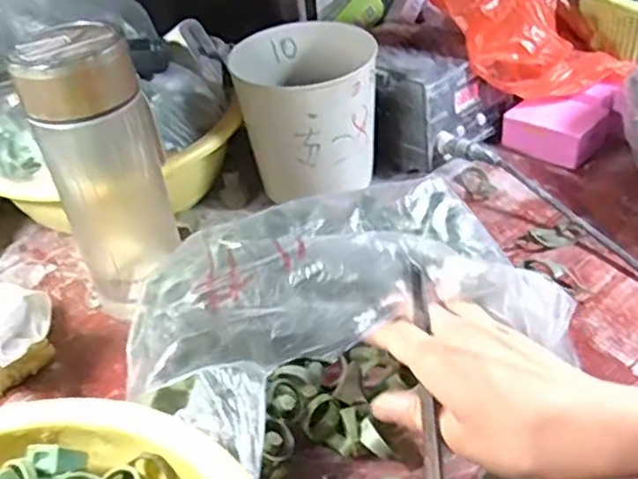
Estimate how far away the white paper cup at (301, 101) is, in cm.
55.5
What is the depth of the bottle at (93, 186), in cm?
43.7
